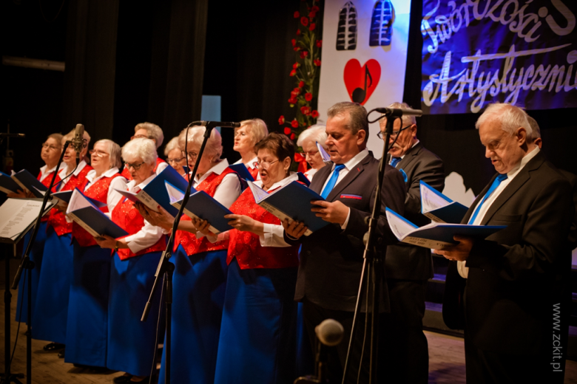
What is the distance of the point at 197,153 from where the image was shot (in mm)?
2742

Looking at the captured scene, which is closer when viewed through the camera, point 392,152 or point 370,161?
point 370,161

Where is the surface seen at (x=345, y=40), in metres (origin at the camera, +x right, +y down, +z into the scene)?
(0.55, -1.47, 4.97)

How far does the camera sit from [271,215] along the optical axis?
235cm

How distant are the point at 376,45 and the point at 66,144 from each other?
310cm

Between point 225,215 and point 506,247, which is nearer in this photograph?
point 506,247

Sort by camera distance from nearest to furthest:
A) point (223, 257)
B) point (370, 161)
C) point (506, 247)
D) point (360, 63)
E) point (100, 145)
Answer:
point (506, 247) → point (370, 161) → point (223, 257) → point (100, 145) → point (360, 63)

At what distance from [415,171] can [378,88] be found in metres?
2.34

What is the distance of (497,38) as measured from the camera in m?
4.01

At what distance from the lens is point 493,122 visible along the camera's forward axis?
1.82m

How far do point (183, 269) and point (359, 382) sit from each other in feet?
3.83

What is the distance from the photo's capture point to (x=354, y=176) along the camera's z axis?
201 cm

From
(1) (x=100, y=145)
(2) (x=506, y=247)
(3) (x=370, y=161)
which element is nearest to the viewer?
(2) (x=506, y=247)

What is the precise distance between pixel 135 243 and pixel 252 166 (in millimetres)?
843

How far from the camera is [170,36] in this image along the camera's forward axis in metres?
5.43

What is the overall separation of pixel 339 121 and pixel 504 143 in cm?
61

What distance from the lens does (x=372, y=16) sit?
4785 mm

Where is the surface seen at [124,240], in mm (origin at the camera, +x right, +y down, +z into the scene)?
(-914, 270, 2865)

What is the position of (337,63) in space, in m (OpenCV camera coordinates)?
(0.48, -1.26, 5.04)

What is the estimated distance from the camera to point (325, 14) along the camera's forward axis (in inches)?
200

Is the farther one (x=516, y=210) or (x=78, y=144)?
(x=78, y=144)

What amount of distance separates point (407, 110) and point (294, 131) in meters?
3.54

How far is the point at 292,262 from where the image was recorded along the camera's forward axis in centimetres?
242
